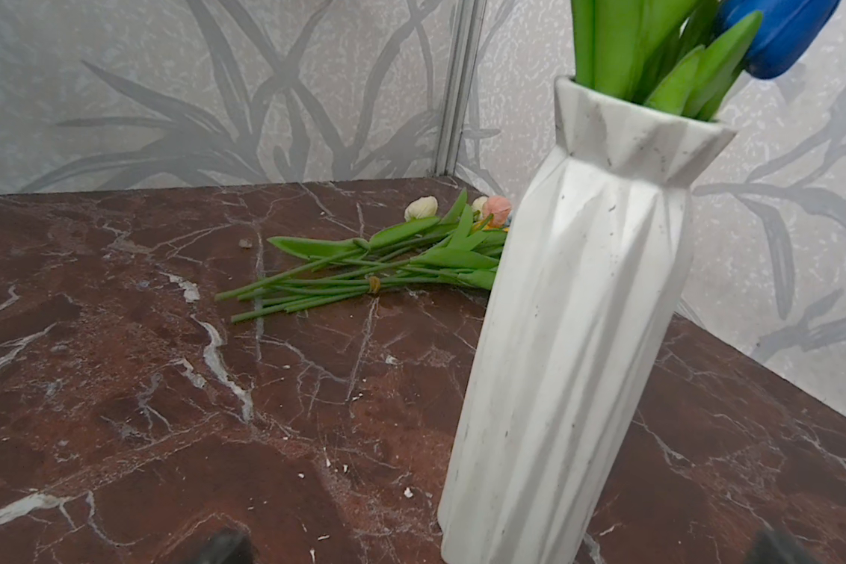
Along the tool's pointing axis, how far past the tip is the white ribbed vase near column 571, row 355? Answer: Roughly 10.4 centimetres.
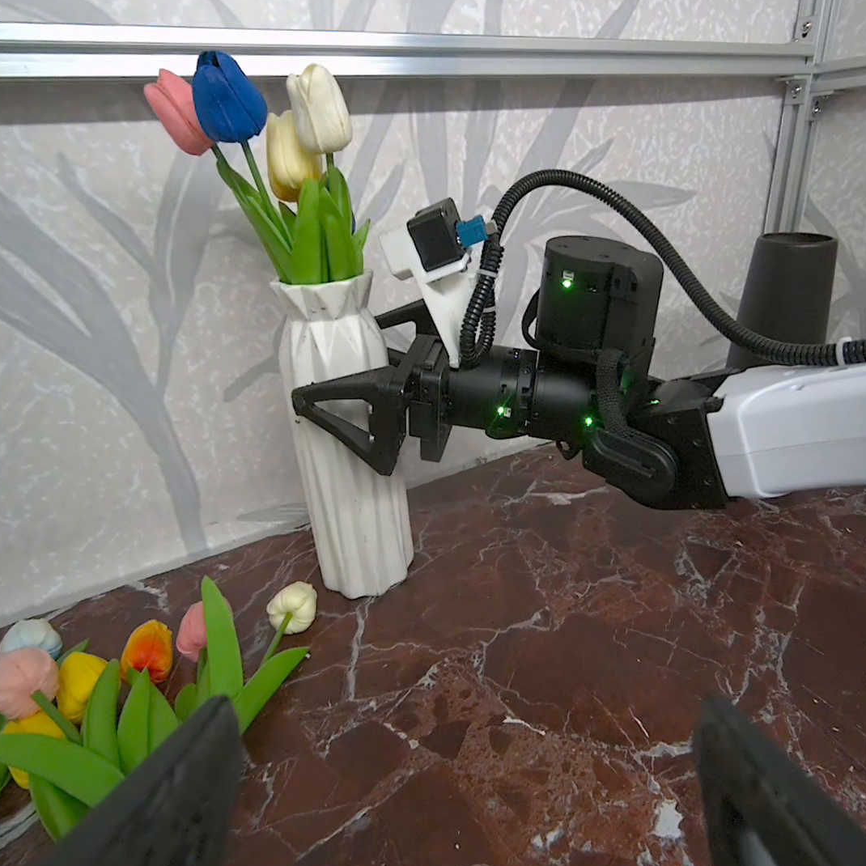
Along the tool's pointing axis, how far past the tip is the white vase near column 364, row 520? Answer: Roughly 28.5 centimetres.
